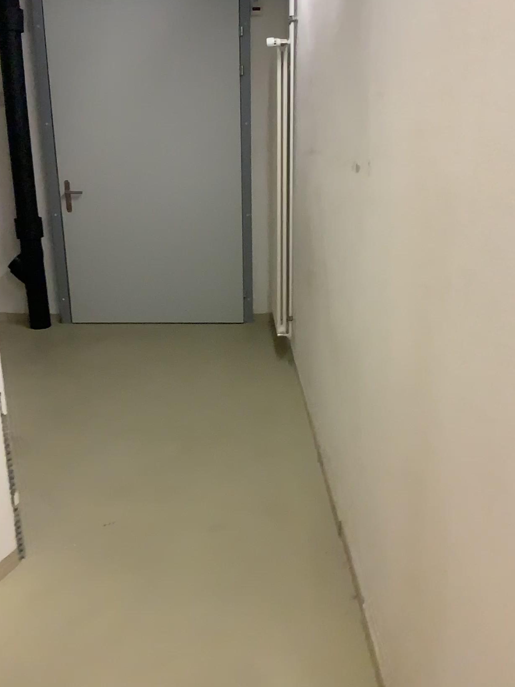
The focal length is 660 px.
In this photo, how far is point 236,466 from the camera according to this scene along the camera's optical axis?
3.00m

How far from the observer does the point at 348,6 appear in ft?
6.60

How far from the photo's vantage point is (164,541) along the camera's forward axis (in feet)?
8.06

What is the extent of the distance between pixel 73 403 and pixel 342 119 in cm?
227

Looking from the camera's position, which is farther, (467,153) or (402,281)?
(402,281)

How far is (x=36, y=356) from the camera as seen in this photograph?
4452 mm

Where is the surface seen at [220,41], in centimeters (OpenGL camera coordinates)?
(-25, 208, -449)

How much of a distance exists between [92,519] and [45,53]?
3440 mm

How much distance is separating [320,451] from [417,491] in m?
1.58

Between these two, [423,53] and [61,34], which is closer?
[423,53]

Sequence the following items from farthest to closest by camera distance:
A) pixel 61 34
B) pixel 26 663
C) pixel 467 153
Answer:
1. pixel 61 34
2. pixel 26 663
3. pixel 467 153

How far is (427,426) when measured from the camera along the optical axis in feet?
4.25

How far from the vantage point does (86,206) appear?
4.87 m

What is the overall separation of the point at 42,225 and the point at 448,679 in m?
4.40

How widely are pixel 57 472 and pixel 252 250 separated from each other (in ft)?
8.08

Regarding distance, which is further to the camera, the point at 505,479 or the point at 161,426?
the point at 161,426

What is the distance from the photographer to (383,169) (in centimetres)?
161

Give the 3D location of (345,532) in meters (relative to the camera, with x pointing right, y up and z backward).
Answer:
(0.30, -0.64, -2.28)

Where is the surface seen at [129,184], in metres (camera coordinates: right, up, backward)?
(-0.93, 1.16, -4.81)

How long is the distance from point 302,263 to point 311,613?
1.83 metres

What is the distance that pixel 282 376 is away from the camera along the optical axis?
4.07 m

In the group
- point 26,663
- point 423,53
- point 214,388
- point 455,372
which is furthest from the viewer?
point 214,388

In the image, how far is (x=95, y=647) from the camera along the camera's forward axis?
196 centimetres
